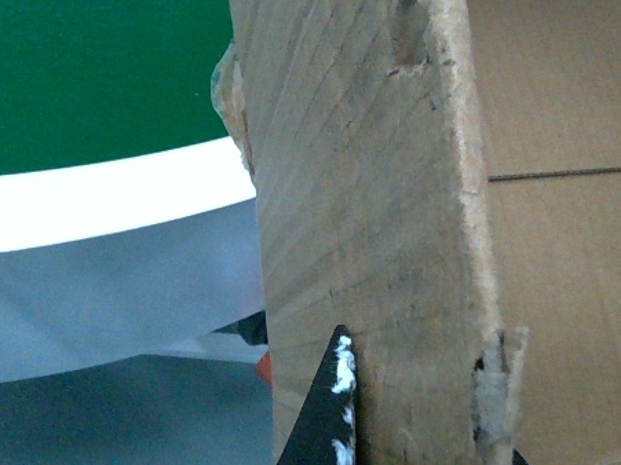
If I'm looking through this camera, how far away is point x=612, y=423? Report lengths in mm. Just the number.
266

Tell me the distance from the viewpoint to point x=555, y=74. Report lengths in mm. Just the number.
315

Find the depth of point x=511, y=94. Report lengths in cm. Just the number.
30.3

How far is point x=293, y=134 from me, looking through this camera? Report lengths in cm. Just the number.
12.7

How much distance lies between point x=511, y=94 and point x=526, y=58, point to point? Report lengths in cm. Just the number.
2.9

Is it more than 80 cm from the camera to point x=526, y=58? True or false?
false

